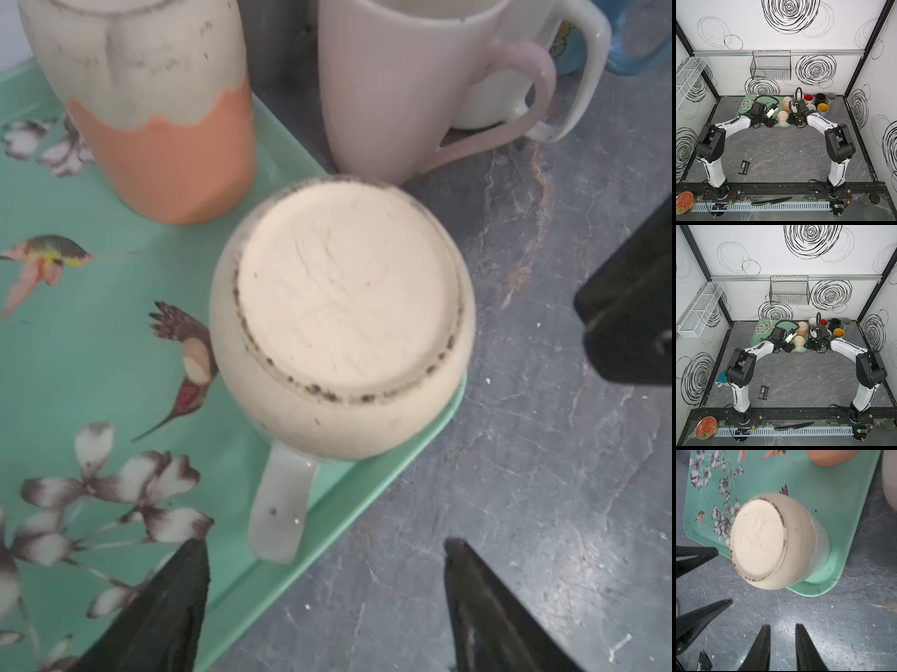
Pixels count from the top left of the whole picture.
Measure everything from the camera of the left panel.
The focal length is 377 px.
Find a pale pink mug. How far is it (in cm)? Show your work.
Position in the image: (402, 87)
Opposite edges: (320, 91), (553, 91)
Size in pixels = 553 − 320 = 233 px
Physical size ≈ 10.6 cm
Distance from the camera = focal length × physical size / size in pixels = 377 × 10.6 / 233 = 17.2 cm
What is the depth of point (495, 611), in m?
0.068
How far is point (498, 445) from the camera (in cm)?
19.5
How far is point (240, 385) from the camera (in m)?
0.107
